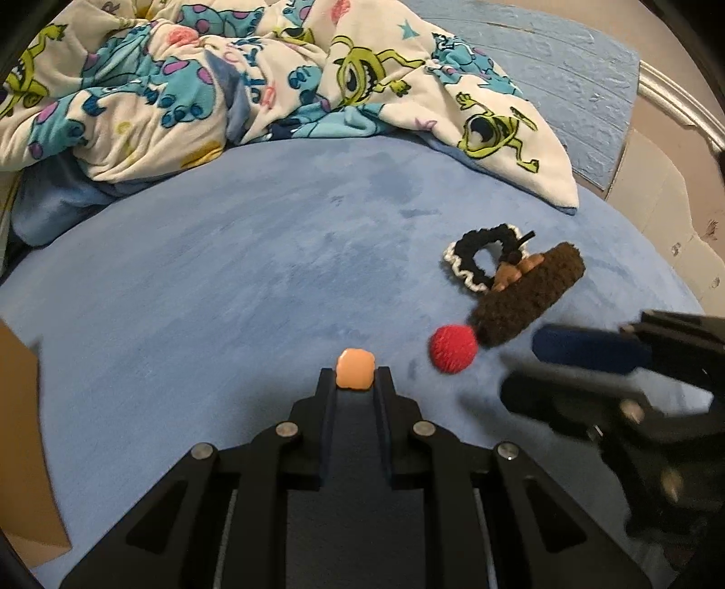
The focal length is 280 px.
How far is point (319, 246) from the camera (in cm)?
19.9
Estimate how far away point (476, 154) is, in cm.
29.4
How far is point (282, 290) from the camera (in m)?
0.17
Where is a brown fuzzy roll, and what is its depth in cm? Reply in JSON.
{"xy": [530, 295], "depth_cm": 13.4}
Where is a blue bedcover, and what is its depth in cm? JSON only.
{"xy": [227, 281], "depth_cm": 17.6}
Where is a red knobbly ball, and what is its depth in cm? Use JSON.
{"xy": [453, 349], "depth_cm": 12.8}
